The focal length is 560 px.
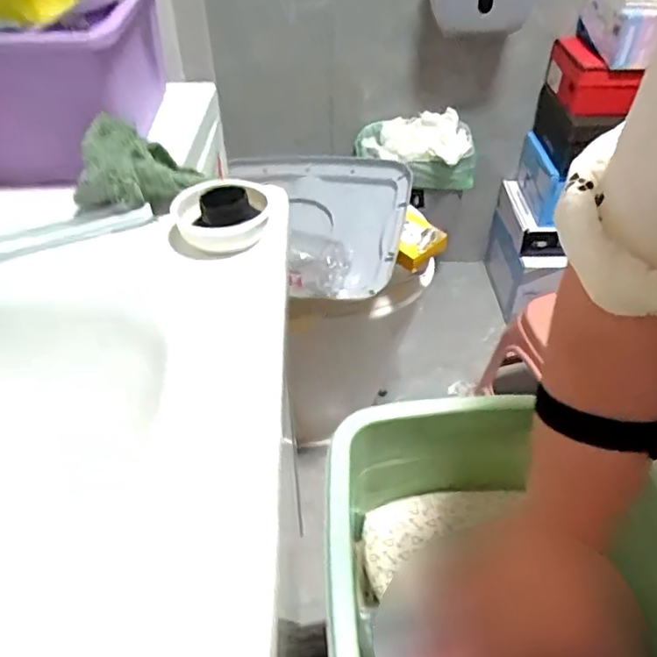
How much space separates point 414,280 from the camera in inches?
37.07

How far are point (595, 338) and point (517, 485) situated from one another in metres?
0.269

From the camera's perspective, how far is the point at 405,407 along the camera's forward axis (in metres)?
0.487

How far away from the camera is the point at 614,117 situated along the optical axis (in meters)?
1.348

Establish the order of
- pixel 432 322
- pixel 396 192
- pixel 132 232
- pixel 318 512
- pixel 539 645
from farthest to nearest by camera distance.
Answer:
pixel 432 322 → pixel 318 512 → pixel 396 192 → pixel 132 232 → pixel 539 645

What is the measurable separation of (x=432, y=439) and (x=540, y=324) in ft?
2.351

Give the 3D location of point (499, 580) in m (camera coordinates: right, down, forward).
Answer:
(0.112, 0.164, 0.368)

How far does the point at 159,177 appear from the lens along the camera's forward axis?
15.64 inches

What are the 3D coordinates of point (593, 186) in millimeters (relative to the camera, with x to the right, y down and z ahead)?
(144, -77, 302)

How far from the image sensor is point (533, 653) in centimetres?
34.5

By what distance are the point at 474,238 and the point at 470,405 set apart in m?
1.426

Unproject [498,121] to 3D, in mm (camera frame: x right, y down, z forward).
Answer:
(450, -548, 1466)

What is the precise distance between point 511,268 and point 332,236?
35.19 inches

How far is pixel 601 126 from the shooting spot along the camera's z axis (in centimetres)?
135.4

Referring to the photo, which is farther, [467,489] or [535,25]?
[535,25]

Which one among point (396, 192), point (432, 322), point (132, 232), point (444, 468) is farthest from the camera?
point (432, 322)

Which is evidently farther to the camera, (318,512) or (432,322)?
(432,322)

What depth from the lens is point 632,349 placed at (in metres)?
0.316

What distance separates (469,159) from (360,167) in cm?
51.4

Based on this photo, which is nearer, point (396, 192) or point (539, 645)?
point (539, 645)

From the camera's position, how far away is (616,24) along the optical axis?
1146 mm

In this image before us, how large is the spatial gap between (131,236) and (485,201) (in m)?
1.462

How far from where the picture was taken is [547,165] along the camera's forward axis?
1.263m
